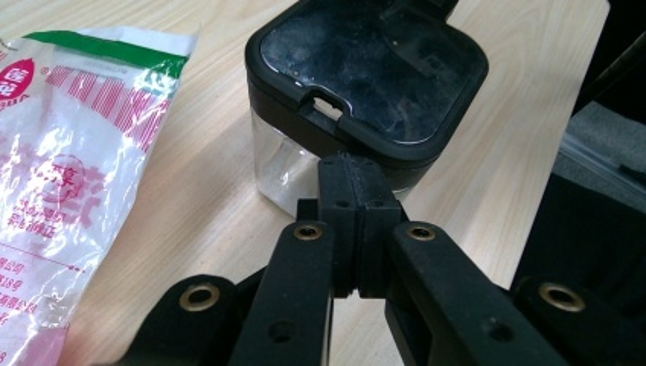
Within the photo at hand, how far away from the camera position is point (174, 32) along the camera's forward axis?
22.8 cm

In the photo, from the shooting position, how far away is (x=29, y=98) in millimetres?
139

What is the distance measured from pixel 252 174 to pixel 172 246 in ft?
0.178

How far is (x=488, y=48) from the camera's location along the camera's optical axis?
276 mm

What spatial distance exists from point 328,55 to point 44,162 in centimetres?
12.1

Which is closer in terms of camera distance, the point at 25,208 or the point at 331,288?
the point at 331,288

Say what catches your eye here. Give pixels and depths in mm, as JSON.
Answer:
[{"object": "black lid", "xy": [369, 72], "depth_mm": 106}]

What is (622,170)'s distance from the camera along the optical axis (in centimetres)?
110.6

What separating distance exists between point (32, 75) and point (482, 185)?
0.239 metres

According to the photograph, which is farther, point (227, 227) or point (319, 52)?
point (227, 227)

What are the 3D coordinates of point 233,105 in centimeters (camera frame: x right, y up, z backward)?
(-5.4, 4.7, -20.4)

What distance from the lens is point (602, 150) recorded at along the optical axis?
3.737 ft

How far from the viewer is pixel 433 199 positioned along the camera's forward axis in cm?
19.3

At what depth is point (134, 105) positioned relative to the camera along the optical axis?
139 millimetres

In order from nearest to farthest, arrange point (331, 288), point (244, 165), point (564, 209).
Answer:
point (331, 288)
point (244, 165)
point (564, 209)

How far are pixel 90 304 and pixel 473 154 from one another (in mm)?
223

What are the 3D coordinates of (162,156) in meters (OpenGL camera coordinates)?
(-0.087, 0.014, -0.181)

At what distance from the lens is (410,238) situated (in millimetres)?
73
